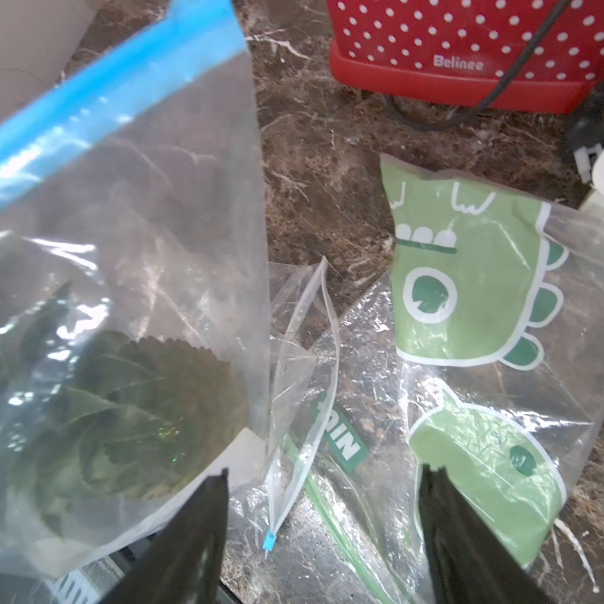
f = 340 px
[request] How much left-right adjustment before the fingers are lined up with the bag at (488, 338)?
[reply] 11.5 centimeters right.
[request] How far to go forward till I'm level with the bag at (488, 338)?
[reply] 14.3 centimeters.
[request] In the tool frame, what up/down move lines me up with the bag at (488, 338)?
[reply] 4.3 centimeters down.
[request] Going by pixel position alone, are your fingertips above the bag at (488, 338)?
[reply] No.
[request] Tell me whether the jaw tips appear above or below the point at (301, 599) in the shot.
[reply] Above.
